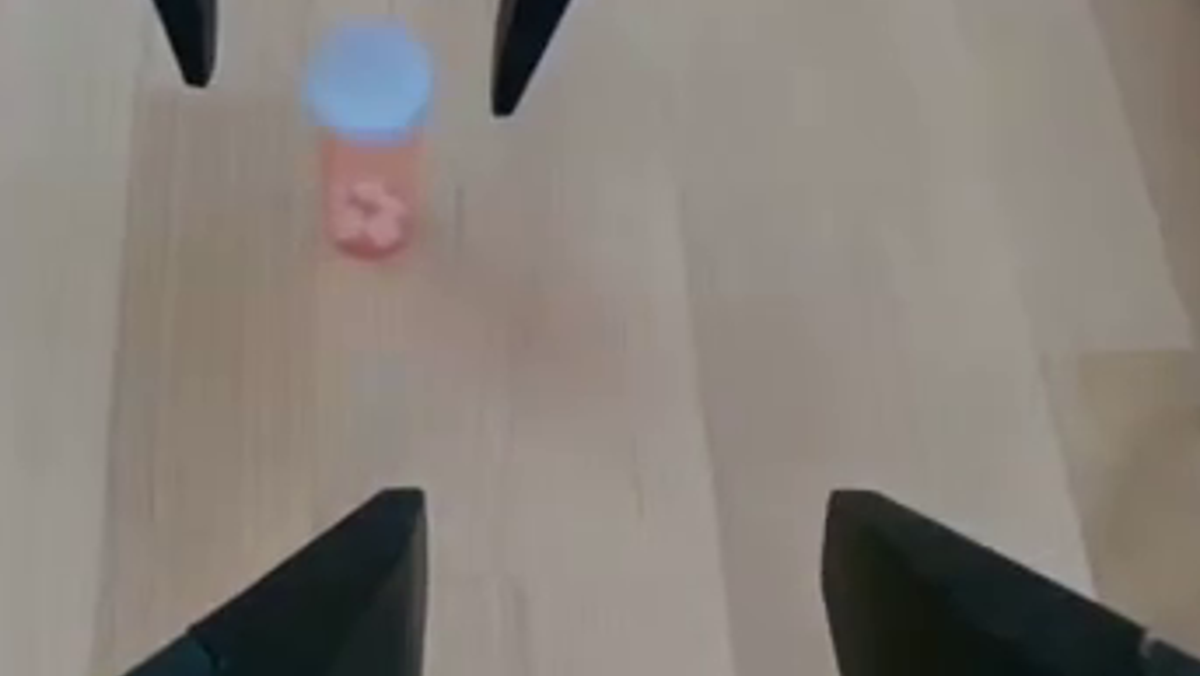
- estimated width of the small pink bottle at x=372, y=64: 21mm
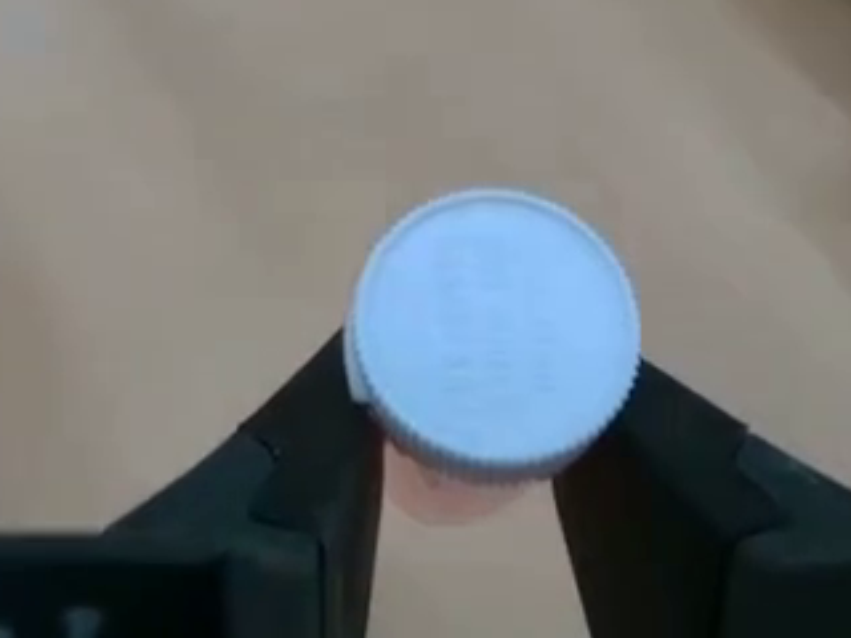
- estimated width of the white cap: 25mm
